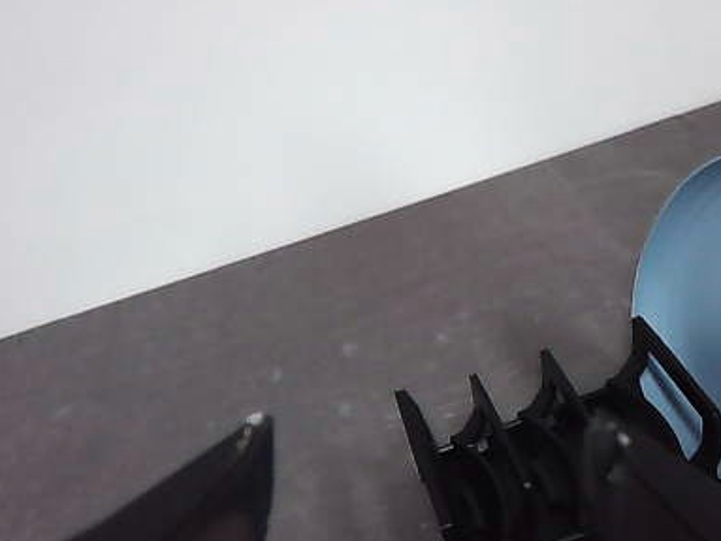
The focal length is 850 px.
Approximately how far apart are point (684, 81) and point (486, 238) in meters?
0.291

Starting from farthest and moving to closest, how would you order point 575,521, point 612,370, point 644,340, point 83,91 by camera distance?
point 83,91 → point 612,370 → point 644,340 → point 575,521

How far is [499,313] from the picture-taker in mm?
719

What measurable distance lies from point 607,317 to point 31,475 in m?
0.479

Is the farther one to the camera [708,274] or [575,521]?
[708,274]

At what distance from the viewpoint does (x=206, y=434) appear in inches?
27.33

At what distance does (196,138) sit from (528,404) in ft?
1.339

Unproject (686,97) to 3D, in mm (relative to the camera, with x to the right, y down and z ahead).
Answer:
(351, -187, 899)

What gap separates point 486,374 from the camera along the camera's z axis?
0.667 m

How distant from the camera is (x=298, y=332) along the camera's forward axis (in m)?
0.771

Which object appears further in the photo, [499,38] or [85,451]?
[499,38]

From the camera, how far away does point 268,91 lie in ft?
2.669

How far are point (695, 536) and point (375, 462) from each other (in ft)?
1.791

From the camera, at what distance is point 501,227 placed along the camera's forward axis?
2.695ft

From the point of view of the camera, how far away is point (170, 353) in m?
0.794

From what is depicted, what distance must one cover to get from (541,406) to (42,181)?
511 millimetres

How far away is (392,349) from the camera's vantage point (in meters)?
0.719

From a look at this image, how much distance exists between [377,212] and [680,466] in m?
0.800

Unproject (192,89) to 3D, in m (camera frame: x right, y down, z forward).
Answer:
(-0.153, -0.166, 0.801)

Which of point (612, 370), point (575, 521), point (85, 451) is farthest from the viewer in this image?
point (85, 451)

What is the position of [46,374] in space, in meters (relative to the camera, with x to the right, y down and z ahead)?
(-0.288, 0.096, 0.819)

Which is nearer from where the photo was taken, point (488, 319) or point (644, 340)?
point (644, 340)

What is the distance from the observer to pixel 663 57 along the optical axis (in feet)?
2.850
